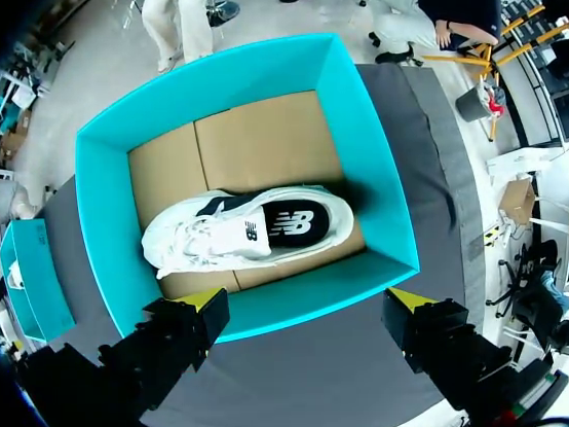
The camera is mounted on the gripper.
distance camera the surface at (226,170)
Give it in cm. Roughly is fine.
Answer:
32 centimetres
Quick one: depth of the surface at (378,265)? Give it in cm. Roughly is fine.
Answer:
25 centimetres
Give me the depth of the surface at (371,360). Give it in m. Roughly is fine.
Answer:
0.34 metres
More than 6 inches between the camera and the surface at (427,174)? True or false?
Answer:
true
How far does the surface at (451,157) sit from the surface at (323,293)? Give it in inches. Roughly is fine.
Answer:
15 inches
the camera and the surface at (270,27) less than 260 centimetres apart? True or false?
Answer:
true
